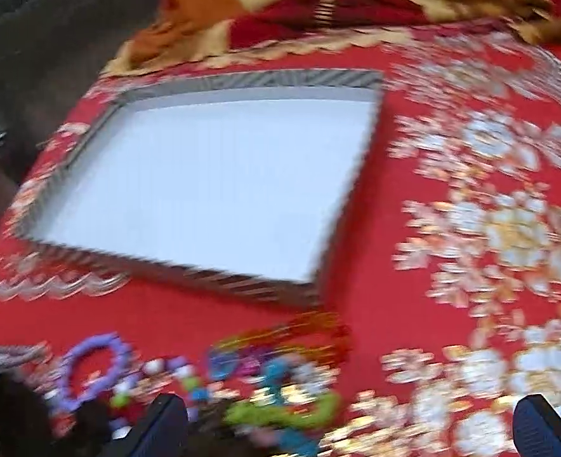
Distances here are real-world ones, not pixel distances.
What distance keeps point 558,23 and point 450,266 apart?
414 mm

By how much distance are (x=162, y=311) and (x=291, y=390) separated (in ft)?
0.378

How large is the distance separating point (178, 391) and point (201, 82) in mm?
315

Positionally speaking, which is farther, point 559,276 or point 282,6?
point 282,6

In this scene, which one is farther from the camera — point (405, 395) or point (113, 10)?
point (113, 10)

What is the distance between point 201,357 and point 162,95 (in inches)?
12.95

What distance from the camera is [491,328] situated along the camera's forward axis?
0.198m

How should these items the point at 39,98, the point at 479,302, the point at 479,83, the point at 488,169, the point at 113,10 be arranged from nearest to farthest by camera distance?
the point at 479,302, the point at 488,169, the point at 479,83, the point at 113,10, the point at 39,98

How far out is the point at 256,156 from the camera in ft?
1.128

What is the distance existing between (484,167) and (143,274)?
0.272 meters

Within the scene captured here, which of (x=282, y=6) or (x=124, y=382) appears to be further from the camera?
(x=282, y=6)

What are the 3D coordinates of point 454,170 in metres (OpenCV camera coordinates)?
(0.133, -0.048, 0.282)

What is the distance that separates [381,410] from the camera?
0.620ft

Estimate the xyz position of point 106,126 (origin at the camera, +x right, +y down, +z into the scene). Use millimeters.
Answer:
(-218, -131, 444)

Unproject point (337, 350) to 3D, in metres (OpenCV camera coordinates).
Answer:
(0.032, 0.070, 0.215)

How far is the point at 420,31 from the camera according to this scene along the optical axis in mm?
443

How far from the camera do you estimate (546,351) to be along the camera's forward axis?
0.585ft

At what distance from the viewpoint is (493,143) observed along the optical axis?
0.291 metres

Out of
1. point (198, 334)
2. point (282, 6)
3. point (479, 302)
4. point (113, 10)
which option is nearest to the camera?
point (479, 302)

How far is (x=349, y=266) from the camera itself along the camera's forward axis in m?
0.252

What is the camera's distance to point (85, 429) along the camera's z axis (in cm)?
20.3

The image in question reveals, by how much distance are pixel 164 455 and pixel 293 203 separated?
224 mm

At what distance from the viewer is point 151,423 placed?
0.090 meters
